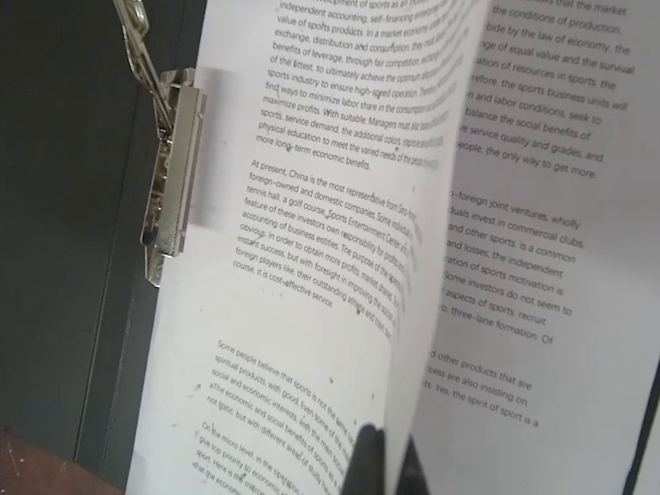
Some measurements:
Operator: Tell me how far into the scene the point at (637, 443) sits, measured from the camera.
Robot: 0.162 m
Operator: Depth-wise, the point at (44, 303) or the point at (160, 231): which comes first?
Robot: the point at (160, 231)
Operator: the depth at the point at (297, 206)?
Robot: 0.197 m
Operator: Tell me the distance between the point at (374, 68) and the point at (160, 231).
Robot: 0.114 m
